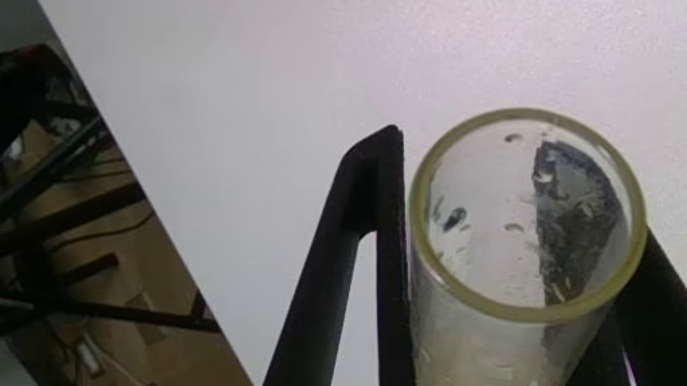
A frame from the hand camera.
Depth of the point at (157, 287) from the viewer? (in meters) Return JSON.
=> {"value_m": 2.161}
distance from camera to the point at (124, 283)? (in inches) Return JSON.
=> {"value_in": 89.6}
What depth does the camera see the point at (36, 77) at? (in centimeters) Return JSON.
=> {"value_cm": 201.2}
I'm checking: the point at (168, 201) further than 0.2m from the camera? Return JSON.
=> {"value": true}
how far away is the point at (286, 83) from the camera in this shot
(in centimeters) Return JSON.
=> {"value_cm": 36.1}
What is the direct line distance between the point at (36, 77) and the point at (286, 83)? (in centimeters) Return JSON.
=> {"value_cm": 179.4}
